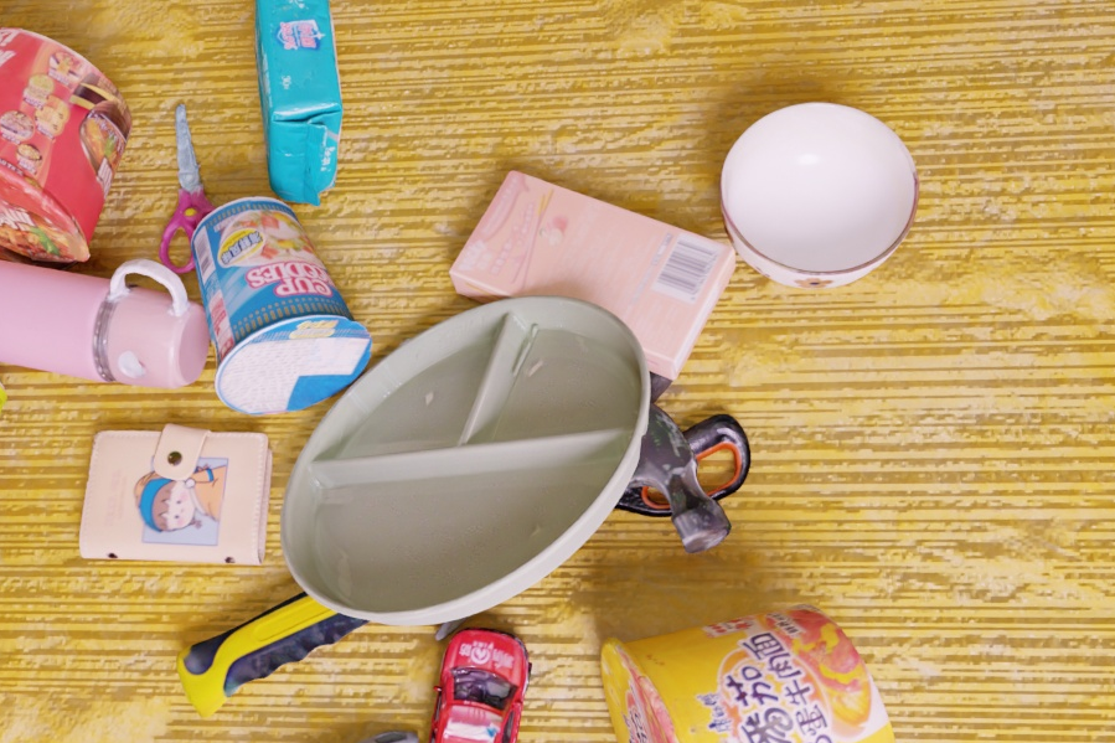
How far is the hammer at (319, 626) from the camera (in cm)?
65.8
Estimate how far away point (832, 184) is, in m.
0.661
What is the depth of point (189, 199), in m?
0.766
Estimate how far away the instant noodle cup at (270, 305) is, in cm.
70.4
